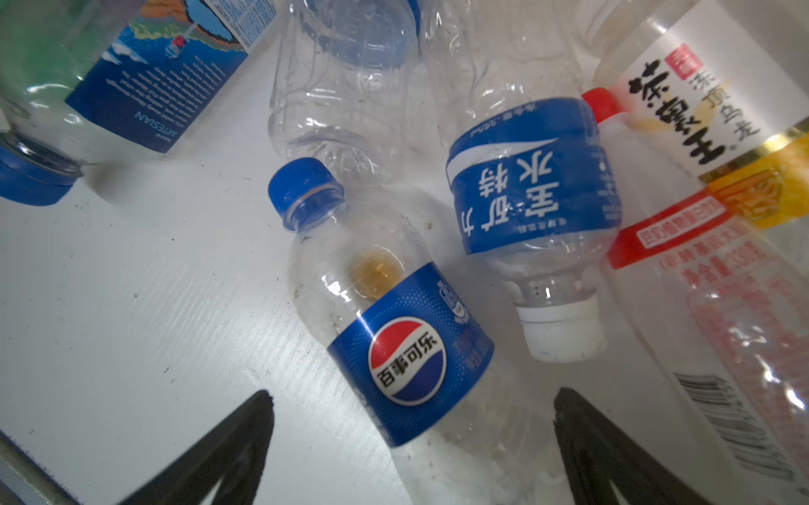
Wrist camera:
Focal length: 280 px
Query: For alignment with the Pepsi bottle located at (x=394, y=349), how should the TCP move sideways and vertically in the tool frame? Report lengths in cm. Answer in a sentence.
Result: The gripper is lined up with the Pepsi bottle located at (x=394, y=349) once it moves 0.6 cm to the left and 1.4 cm up.
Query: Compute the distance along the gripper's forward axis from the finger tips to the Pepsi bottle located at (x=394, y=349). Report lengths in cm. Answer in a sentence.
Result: The Pepsi bottle located at (x=394, y=349) lies ahead of the gripper tips, along the gripper axis, by 1.0 cm.
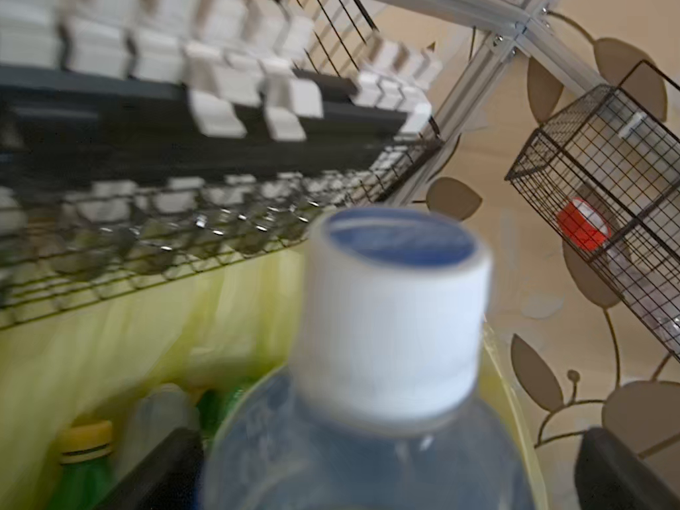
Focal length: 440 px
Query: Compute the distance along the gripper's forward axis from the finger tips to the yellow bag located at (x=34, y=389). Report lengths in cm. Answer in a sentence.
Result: The yellow bag located at (x=34, y=389) lies ahead of the gripper tips, along the gripper axis, by 10.8 cm.
